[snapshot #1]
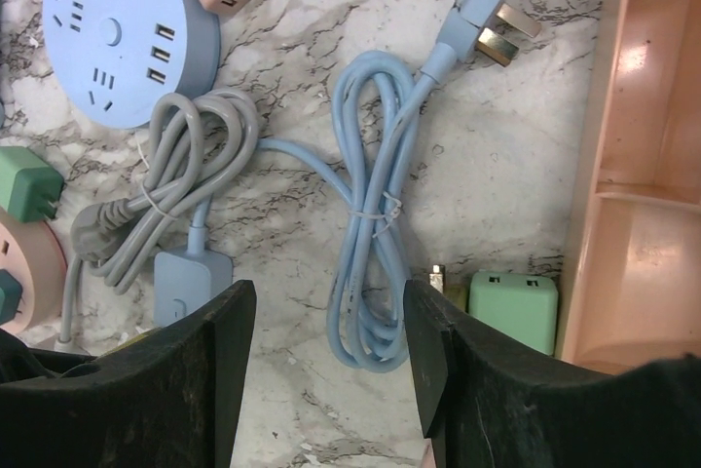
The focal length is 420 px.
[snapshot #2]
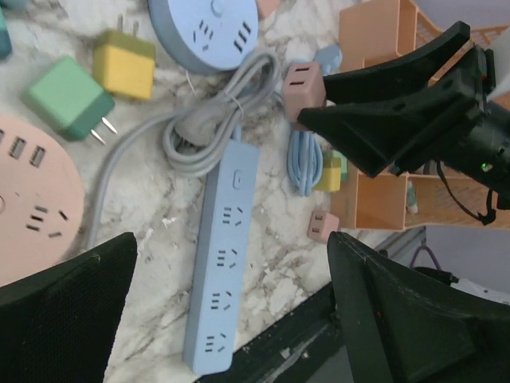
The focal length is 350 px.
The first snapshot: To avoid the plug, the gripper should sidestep right.
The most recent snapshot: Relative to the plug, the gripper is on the right.
